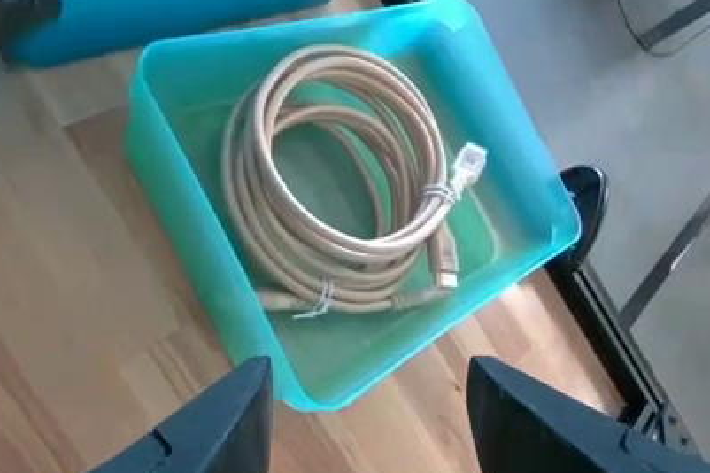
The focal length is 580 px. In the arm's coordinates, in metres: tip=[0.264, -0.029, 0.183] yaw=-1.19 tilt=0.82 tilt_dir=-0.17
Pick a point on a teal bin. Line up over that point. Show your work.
Teal bin: at (339, 351)
Going straight down, the gripper lands at: (142, 432)
Offset right in the picture ≈ 0.112 m
Offset up in the picture ≈ 0.050 m
Picture right, in the arm's axes = (cos(yaw), sin(yaw)) = (cos(-1.19), sin(-1.19)) = (0.372, -0.928)
Picture up, in the arm's axes = (-sin(yaw), cos(yaw)) = (0.928, 0.372)
Move = offset right × picture right + offset up × picture up = 0.112 × (0.372, -0.928) + 0.050 × (0.928, 0.372) = (0.088, -0.085) m
Goal = tip + move = (0.264, -0.029) + (0.088, -0.085) = (0.352, -0.114) m
Length of the move = √(0.088² + (-0.085)²) = 0.122 m
Lined up already (within 0.02 m)? 0.122 ≥ 0.02, so no
